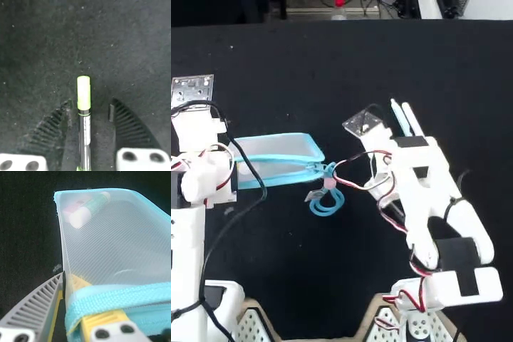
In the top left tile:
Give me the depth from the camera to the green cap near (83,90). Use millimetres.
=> 123 mm
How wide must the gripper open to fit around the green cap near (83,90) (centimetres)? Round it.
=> 1 cm
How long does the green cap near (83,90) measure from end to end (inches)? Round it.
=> 1 in
